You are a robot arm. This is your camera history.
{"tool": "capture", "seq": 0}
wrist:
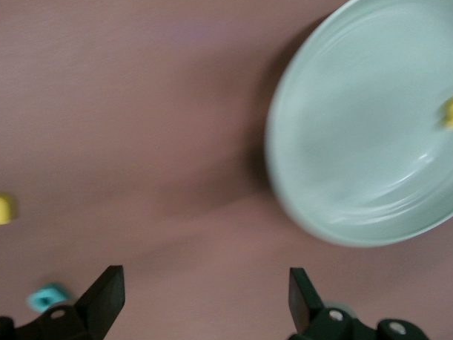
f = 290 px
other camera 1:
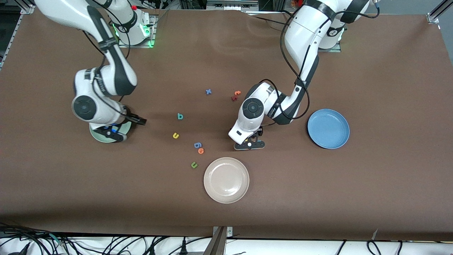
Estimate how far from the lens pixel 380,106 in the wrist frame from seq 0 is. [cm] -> 22.2
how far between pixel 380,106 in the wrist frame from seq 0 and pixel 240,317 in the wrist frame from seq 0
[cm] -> 23.8
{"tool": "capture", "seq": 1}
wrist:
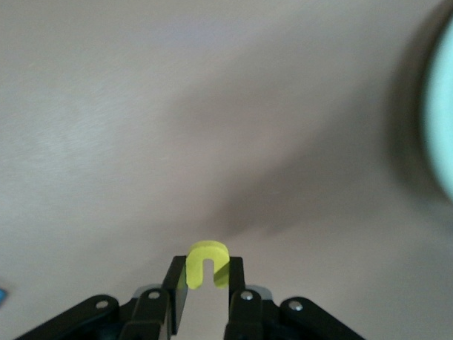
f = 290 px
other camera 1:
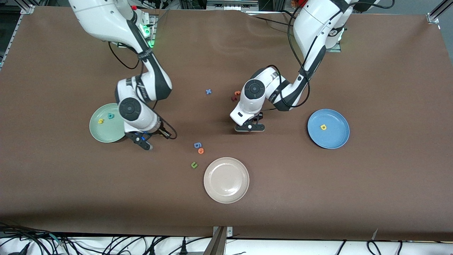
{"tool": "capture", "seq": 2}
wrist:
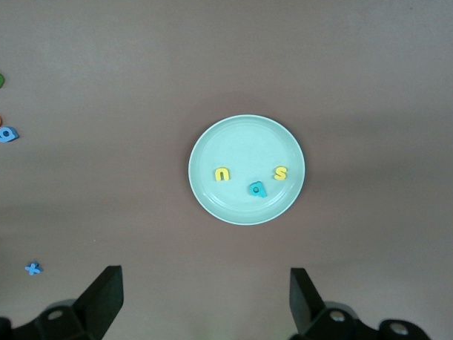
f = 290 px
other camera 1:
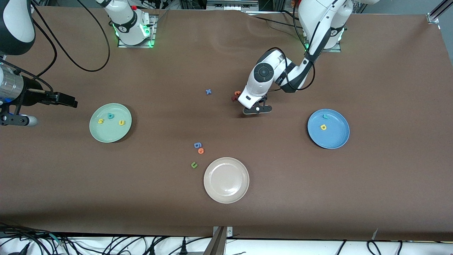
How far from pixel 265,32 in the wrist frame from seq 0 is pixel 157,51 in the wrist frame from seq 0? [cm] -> 7.6
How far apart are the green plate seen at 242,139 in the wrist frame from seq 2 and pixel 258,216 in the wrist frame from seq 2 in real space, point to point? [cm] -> 14.6
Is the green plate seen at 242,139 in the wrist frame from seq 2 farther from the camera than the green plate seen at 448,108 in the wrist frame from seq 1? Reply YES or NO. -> YES.
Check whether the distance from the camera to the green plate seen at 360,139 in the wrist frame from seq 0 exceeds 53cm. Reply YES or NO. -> NO.
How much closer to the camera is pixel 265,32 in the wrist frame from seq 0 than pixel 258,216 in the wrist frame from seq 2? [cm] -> 32.8
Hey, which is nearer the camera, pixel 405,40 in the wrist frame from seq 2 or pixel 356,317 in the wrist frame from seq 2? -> pixel 405,40 in the wrist frame from seq 2
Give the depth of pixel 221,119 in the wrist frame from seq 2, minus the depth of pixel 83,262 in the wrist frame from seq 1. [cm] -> 28.2
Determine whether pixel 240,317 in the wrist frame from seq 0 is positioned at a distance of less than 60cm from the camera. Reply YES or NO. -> YES.
